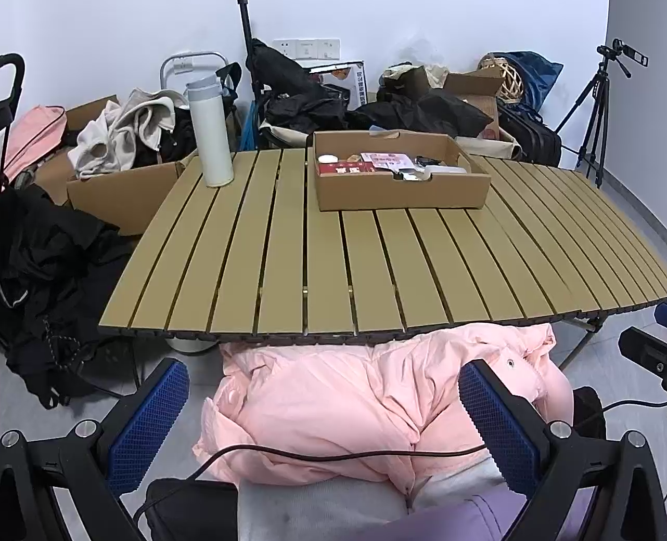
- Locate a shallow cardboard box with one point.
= (400,198)
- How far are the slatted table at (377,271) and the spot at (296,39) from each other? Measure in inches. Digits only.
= 41.3
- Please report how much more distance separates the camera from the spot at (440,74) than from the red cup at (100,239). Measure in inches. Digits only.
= not in view
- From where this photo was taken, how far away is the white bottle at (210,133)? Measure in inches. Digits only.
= 20.8
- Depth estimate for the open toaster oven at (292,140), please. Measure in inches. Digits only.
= can't see any open toaster oven
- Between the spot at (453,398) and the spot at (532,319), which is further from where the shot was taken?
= spot at (532,319)
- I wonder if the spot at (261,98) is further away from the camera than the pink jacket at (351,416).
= yes
